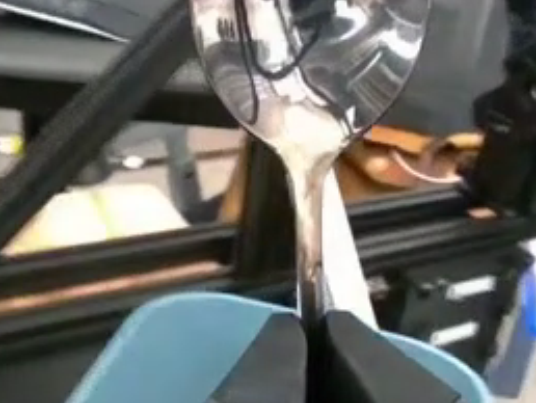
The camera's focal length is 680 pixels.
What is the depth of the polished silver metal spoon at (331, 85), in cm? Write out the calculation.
Actual size ≈ 3.1 cm
Edges: (210, 85), (404, 85)
Size in pixels = 404 - 210 = 194 px
Distance = focal length · actual size / size in pixels = 680 · 3.1 / 194 = 10.9 cm
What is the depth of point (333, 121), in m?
0.107
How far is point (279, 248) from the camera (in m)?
0.406
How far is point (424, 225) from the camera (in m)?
0.514
